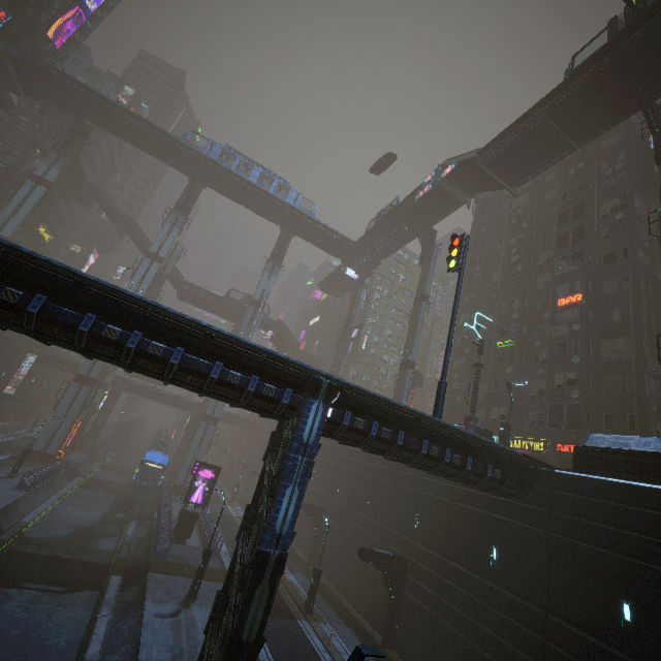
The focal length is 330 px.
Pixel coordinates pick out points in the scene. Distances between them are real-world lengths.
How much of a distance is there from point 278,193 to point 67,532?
45.4 m

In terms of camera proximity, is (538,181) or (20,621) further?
(538,181)

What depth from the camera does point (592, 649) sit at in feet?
41.5

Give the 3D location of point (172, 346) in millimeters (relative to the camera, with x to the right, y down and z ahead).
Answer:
(-5402, 549, 11336)

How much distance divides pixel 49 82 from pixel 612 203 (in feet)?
214

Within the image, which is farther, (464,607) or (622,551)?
(464,607)

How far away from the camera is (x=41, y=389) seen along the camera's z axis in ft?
205

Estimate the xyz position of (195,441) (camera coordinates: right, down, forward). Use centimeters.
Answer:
(-1771, 1459, 4344)

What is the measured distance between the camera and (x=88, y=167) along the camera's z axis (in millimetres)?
63219

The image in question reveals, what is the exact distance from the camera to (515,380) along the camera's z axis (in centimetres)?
3167

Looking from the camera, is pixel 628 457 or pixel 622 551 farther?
pixel 628 457

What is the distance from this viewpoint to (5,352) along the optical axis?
4450cm

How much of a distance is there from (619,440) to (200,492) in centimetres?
2844

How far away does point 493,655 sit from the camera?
15.4 m

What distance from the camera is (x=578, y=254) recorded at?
31312 millimetres

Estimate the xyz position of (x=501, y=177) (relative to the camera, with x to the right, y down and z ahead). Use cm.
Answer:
(1644, -1476, 3180)

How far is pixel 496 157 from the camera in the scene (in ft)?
99.0

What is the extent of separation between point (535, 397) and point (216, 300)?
2017 inches

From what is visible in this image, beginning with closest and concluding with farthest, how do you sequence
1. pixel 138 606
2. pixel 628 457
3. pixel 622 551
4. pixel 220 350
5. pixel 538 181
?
pixel 220 350 < pixel 622 551 < pixel 628 457 < pixel 138 606 < pixel 538 181

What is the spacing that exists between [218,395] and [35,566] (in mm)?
18990

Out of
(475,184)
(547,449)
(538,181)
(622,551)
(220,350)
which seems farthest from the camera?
(538,181)

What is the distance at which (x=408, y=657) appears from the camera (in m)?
19.2

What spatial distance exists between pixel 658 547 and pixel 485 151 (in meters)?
31.0
